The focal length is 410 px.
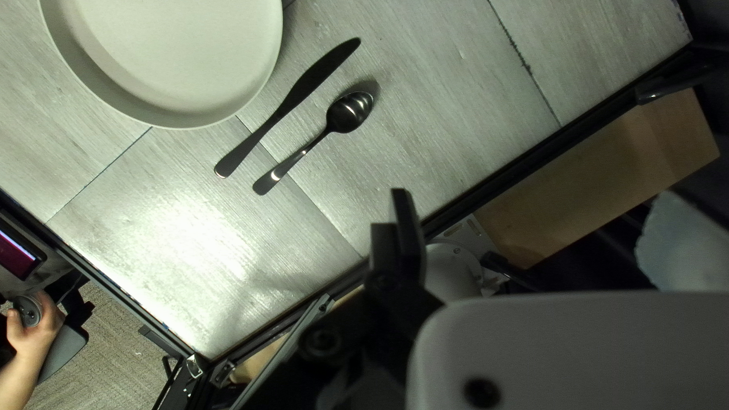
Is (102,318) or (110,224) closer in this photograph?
(110,224)

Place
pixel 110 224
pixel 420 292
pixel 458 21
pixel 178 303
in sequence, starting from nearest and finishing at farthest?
1. pixel 420 292
2. pixel 458 21
3. pixel 110 224
4. pixel 178 303

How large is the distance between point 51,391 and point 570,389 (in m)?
2.60

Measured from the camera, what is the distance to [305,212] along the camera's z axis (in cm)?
55.1

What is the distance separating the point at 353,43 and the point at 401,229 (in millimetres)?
392

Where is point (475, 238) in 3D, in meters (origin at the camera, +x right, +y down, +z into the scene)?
(0.161, 0.050, 0.568)

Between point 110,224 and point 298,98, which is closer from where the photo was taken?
point 298,98

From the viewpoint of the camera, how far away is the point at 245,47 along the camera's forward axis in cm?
46.3

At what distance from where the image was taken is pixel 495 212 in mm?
554

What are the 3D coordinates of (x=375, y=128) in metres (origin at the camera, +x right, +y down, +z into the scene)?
(0.020, -0.092, 0.506)

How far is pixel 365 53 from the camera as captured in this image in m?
0.47

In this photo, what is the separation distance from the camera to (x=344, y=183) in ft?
1.76

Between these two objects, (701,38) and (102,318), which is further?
(102,318)

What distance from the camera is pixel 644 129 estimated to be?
51.2 centimetres

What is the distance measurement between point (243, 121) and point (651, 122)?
0.50 meters

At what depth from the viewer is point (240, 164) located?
0.52 metres

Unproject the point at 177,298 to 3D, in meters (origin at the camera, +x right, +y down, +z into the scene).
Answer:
(-0.267, 0.142, 0.603)

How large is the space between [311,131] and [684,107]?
45.8 cm

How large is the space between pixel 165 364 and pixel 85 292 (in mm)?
468

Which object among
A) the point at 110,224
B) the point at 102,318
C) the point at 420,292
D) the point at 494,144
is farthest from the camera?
the point at 102,318

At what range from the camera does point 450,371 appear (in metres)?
0.07

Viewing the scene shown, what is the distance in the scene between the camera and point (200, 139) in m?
0.51

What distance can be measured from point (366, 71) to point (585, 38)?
0.25m
